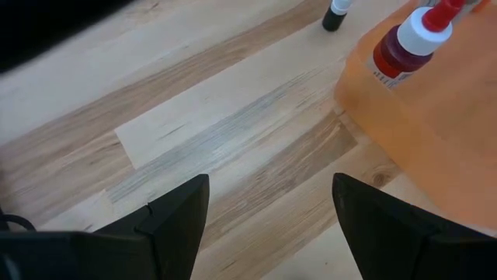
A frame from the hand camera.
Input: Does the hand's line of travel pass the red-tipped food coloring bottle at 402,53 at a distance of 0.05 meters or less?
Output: No.
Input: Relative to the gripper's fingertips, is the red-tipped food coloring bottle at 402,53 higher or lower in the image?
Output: Higher.
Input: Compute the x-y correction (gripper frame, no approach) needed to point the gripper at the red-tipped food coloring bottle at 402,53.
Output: 0.093 meters right; 0.055 meters up.
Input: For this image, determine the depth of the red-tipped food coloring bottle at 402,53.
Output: 0.170 meters.
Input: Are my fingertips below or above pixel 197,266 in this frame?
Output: Above.
